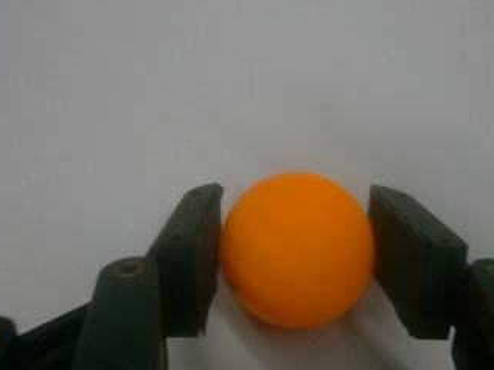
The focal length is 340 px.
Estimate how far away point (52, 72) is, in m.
0.159
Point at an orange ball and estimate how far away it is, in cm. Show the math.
Pixel: (297, 237)
Opposite edges: (297, 173), (297, 327)
Size in the image = 327 - 173 = 154 px
Actual size ~ 3.6 cm
Depth = focal length * actual size / size in the image = 340 * 3.6 / 154 = 7.9 cm
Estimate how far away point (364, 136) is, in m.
0.141
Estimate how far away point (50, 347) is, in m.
0.059
